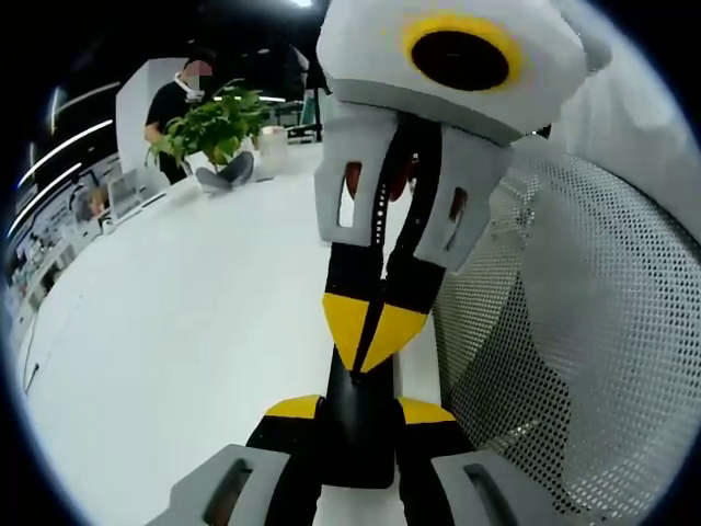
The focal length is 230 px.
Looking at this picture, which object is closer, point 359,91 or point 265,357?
point 359,91

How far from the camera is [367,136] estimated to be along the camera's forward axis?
75 millimetres

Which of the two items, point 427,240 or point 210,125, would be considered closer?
point 427,240

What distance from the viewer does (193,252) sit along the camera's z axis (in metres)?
0.262

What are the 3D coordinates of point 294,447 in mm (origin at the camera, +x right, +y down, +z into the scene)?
(-24, 58, 64)

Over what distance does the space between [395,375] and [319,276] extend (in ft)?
0.397

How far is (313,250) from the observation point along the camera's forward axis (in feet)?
0.839

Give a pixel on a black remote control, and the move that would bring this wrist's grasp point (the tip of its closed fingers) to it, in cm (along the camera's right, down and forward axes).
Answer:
[359,438], offset (0.1, 2.0, -3.5)

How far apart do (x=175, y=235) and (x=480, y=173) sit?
459 mm

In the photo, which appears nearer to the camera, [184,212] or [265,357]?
[265,357]

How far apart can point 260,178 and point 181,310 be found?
490 mm

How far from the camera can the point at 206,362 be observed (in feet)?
0.460

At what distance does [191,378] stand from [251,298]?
92 millimetres

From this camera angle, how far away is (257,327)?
171 mm

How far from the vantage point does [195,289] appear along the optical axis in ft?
0.666

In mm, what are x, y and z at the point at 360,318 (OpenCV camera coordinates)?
(-1, 15, 103)

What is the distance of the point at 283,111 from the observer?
15.006 feet

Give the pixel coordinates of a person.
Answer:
(175,99)

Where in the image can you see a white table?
(186, 318)

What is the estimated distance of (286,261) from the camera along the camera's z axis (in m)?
0.239

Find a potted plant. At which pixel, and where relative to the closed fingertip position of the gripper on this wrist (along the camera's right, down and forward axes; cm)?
(214, 126), offset (-38.1, -45.5, 27.5)
